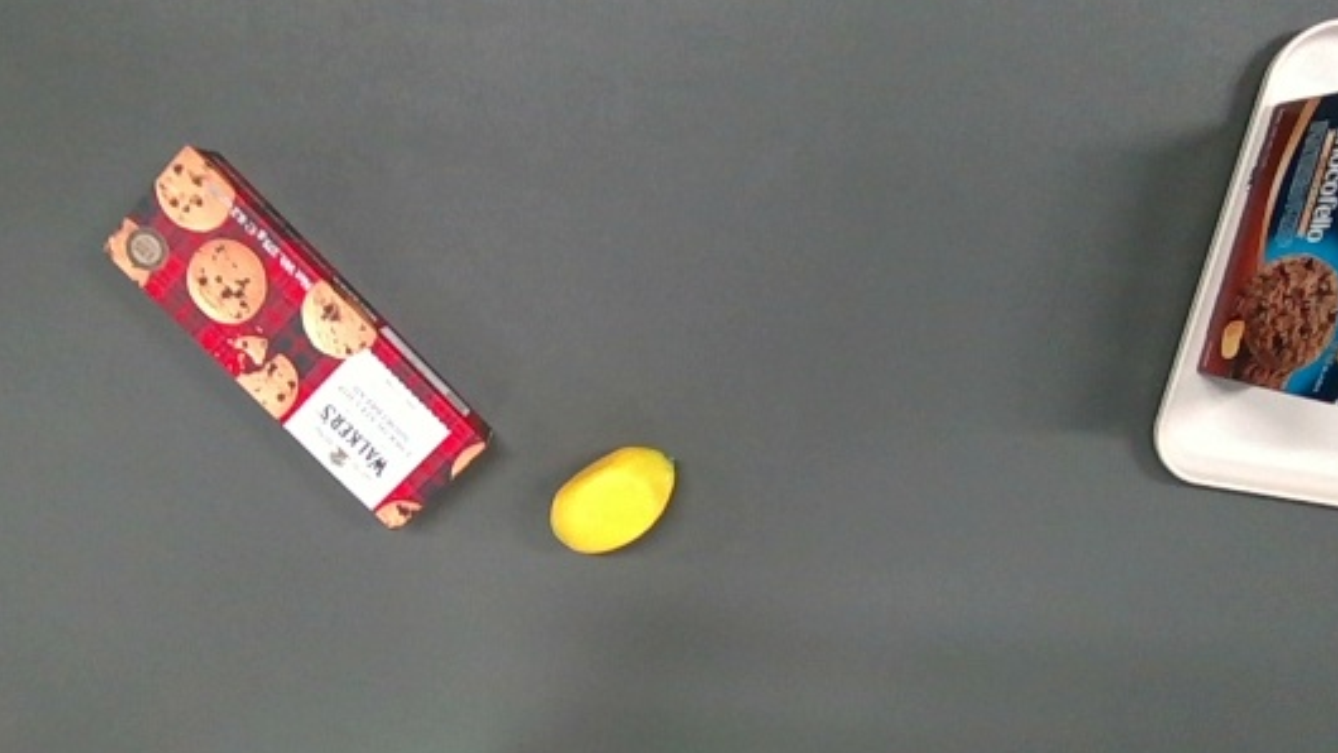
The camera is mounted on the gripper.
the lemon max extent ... 84 mm.
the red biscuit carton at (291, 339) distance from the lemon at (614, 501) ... 214 mm.
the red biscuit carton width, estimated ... 88 mm.
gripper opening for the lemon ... 55 mm.
